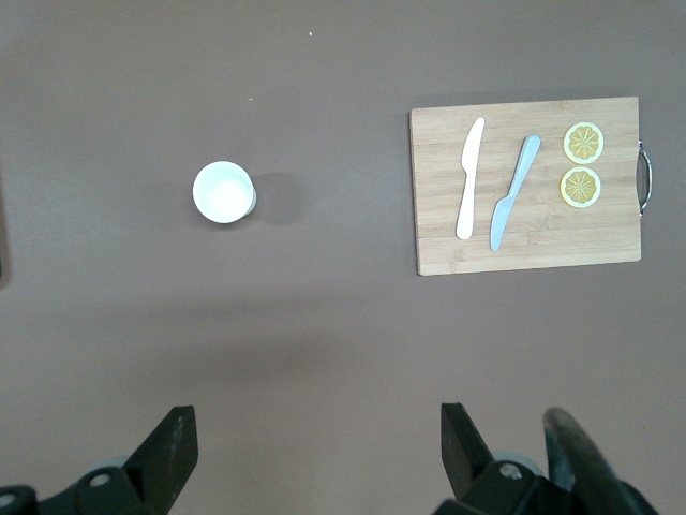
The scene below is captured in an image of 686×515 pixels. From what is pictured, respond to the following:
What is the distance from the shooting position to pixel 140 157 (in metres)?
0.595

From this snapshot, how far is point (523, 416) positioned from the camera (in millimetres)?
625

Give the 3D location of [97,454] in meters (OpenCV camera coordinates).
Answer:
(-0.376, 0.295, 0.620)

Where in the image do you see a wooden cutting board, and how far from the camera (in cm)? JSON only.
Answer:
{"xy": [525, 189], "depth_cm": 59.2}

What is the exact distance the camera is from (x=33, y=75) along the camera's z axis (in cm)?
58.7

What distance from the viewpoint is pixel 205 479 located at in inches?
24.59

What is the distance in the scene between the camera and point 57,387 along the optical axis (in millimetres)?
614

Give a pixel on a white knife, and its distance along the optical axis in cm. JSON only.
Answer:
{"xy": [470, 177], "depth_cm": 58.7}

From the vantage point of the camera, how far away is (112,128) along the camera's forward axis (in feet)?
1.943

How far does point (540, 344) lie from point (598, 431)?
6.51 inches

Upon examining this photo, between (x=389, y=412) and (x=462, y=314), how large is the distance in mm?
183

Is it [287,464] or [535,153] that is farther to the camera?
[287,464]

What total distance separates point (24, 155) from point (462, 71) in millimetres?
643

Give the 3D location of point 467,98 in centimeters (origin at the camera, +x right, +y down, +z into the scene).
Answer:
(17.6, -23.2, 59.4)

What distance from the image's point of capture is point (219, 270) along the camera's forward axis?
23.88 inches

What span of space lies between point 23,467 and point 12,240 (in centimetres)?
34.0

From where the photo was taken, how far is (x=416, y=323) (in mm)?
614
